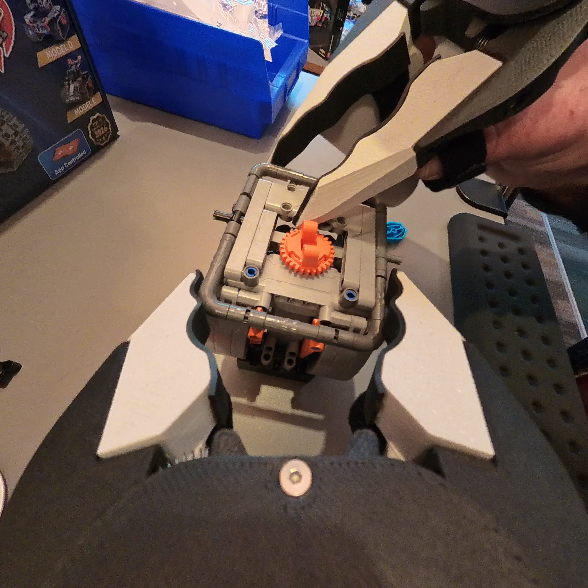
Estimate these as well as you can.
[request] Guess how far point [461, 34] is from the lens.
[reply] 117mm from the camera.
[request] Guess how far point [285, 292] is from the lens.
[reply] 125mm from the camera.
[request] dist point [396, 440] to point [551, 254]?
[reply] Just about 2568mm.
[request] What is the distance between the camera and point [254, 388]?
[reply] 195mm or so.
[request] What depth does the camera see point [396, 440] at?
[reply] 67mm or so.
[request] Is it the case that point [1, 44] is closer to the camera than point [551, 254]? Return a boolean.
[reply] true
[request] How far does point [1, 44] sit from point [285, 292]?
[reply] Close to 268mm.
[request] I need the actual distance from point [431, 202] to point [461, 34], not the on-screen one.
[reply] Best guess: 245mm.
